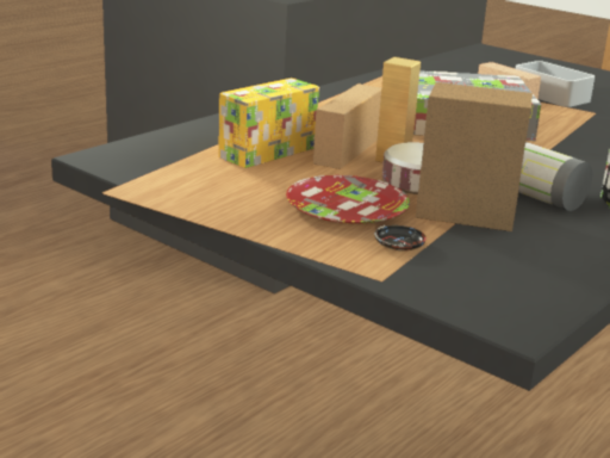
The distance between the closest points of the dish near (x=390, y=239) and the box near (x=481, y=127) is 4.6 centimeters.
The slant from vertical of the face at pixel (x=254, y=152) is 0°.
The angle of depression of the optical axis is 24°.
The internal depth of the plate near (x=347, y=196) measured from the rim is 0.8 centimeters.
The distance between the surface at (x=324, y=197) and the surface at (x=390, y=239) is 11.9 centimeters.
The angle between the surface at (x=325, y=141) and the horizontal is 90°.
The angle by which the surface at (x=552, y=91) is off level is 90°.
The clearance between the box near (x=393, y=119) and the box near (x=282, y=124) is 8.1 centimeters.
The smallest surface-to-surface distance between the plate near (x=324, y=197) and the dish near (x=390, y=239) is 1.3 centimeters.
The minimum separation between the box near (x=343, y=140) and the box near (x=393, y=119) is 2.5 centimeters.
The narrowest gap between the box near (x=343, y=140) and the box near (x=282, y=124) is 2.0 centimeters.
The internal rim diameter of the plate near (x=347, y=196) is 12.7 centimeters.
